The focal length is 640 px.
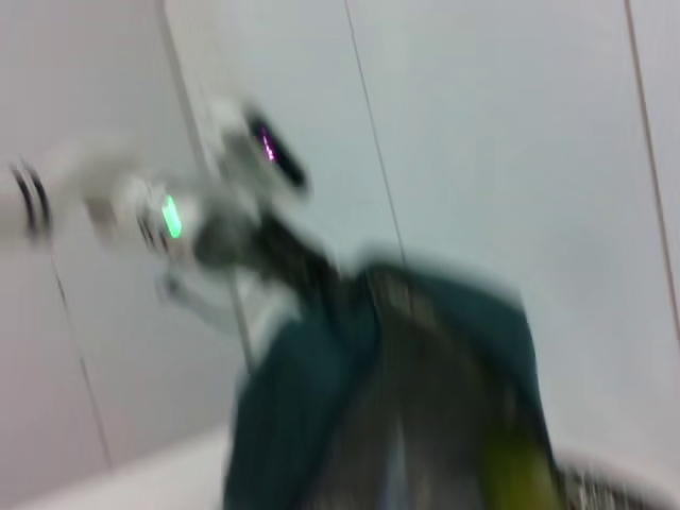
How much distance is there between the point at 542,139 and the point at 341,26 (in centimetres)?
34.7

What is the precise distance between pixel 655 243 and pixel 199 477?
0.592 meters

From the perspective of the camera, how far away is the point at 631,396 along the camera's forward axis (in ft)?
1.907

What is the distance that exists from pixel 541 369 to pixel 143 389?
1177 mm

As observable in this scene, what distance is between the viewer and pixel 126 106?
155.2 cm

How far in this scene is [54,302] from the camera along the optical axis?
59.84 inches

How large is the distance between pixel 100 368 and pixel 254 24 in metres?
0.947

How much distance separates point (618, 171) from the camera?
535mm

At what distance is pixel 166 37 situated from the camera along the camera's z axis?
157.1 centimetres

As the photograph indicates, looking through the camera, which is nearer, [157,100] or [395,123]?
[395,123]

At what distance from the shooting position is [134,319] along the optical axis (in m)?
1.583

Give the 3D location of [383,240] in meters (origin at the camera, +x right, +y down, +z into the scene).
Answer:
(0.049, -0.024, 0.881)

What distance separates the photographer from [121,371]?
1.577 metres

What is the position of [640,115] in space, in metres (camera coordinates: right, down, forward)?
(0.228, -0.111, 0.505)

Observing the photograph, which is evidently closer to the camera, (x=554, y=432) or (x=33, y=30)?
(x=554, y=432)

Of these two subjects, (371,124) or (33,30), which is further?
(33,30)

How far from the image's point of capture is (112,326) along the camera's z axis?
5.139 ft

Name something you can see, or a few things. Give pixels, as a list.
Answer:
- bag (426,393)
